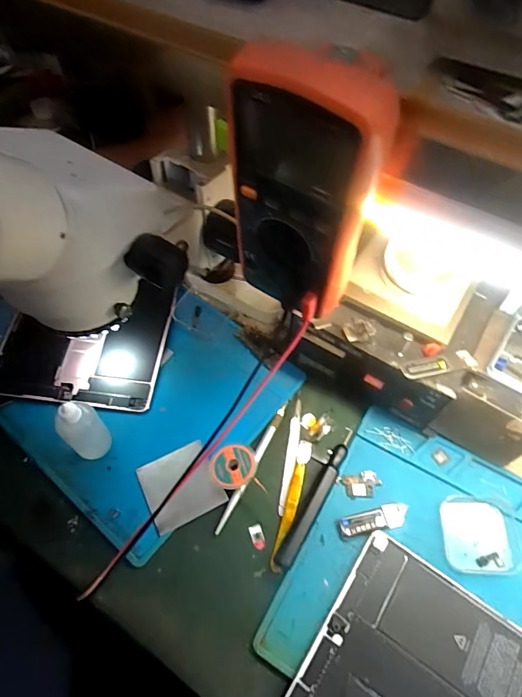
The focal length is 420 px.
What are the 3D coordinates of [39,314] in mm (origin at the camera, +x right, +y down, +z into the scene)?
(-158, -24, 300)

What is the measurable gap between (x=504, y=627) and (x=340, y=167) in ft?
1.215

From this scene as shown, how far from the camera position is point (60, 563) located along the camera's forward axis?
1.189 ft

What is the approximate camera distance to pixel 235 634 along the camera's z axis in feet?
1.096

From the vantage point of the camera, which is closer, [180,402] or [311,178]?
[311,178]

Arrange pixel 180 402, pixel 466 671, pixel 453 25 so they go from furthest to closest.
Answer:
pixel 180 402, pixel 466 671, pixel 453 25

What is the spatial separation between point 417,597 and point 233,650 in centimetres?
15.6

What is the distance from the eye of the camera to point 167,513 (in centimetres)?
37.8

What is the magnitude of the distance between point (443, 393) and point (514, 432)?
83 mm

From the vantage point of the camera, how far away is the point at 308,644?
1.074 feet

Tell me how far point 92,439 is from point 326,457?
0.220 meters

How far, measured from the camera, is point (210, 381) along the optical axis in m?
0.459

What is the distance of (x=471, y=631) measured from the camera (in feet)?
1.086

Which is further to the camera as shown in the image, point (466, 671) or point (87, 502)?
point (87, 502)

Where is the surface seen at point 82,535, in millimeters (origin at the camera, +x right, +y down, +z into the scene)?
(-159, 166, 373)

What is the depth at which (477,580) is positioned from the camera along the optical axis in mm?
352

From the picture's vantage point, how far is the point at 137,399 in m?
0.439

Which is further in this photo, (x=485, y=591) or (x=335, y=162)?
(x=485, y=591)

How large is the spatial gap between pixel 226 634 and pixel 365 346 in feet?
0.878

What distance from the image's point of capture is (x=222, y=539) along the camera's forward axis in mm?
373

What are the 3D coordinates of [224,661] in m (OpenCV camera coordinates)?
(-0.028, 0.242, 0.324)

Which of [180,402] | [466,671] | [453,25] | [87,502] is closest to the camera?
[453,25]

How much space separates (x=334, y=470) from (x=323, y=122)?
301 mm
